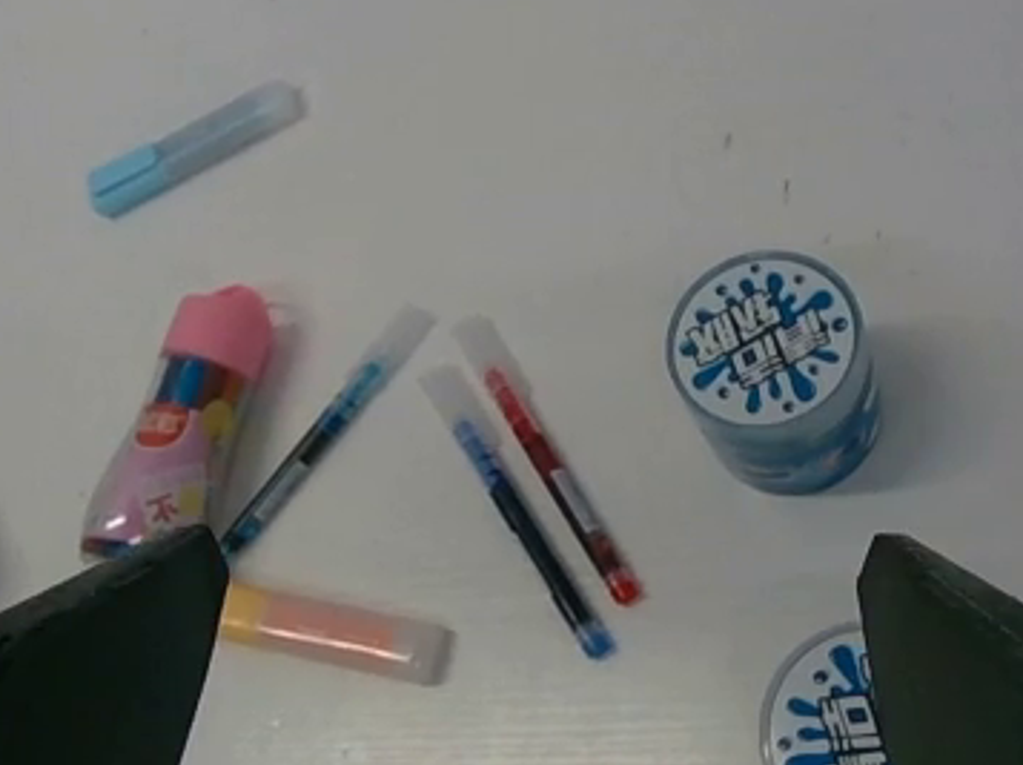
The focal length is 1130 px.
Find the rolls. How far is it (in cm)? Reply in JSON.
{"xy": [775, 371], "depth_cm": 35.7}
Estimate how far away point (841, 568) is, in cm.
39.8
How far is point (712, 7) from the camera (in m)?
0.502
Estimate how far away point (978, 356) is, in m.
0.409
